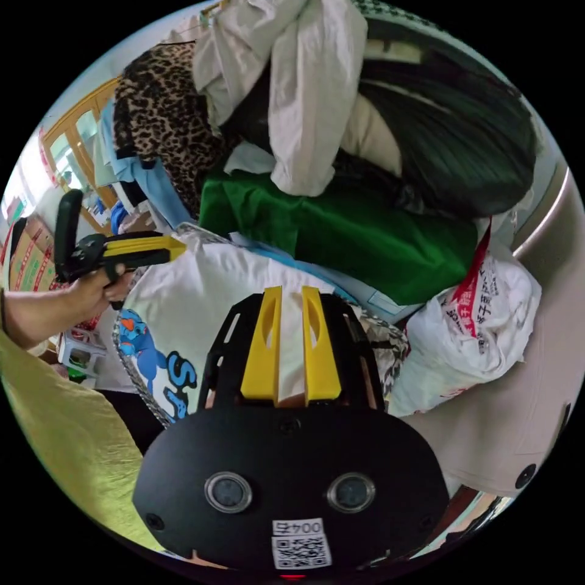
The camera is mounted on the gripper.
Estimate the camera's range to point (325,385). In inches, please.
Approx. 2.4 in
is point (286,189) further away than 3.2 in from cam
Yep
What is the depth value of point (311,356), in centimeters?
Approx. 7.3 cm
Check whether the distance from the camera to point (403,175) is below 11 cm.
Nope
